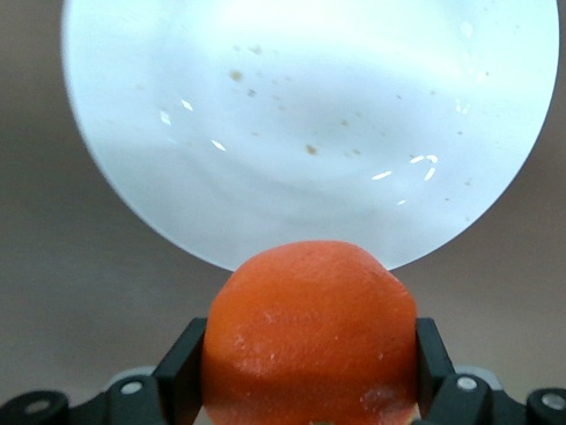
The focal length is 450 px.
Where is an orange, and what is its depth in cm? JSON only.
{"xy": [308, 342], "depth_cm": 12.4}
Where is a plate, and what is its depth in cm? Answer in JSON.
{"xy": [313, 71], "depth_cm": 22.8}
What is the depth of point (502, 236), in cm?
29.6
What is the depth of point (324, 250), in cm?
15.2
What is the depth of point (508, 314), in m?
0.328
